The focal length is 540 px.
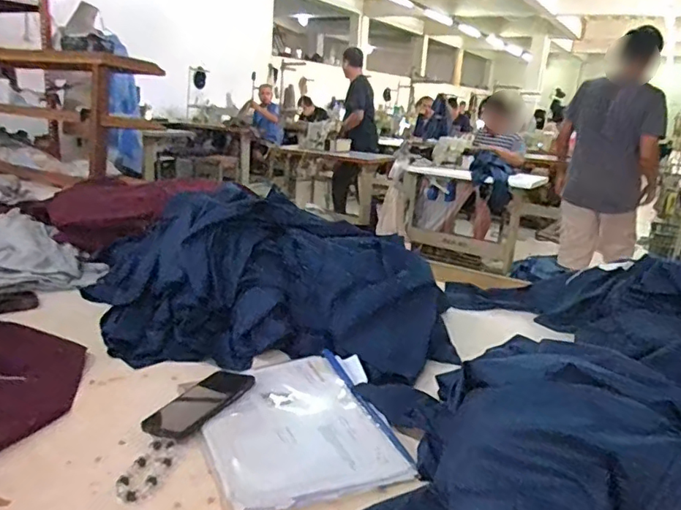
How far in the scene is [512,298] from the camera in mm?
1246

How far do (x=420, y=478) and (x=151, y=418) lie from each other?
14.59 inches

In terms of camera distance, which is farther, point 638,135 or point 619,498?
point 638,135

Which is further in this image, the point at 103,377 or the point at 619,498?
the point at 103,377

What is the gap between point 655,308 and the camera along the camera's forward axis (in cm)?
94.6

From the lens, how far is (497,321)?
1141 mm

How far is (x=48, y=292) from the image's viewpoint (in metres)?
1.140

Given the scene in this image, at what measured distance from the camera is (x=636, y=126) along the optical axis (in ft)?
7.511

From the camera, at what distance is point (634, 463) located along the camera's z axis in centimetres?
55.6

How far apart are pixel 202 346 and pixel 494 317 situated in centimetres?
61.7

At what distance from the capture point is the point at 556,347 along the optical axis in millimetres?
700

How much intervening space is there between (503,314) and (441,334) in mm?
203

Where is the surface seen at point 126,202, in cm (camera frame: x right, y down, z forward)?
(-59.5, -14.8, 151.6)

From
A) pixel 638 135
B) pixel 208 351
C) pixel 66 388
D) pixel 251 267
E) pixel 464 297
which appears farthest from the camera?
pixel 638 135

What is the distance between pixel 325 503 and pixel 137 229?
0.916 meters

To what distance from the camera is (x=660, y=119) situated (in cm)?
230.3

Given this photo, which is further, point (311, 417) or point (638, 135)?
point (638, 135)

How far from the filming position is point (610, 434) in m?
0.568

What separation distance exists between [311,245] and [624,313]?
0.614 metres

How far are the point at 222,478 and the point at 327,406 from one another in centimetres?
18.3

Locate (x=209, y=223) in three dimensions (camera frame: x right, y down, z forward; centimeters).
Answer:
(-27.2, -6.5, 112.6)

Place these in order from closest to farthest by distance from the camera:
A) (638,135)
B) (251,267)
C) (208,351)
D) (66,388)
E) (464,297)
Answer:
(66,388)
(208,351)
(251,267)
(464,297)
(638,135)

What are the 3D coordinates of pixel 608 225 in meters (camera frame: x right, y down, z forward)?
(1.333, -0.146, 2.608)
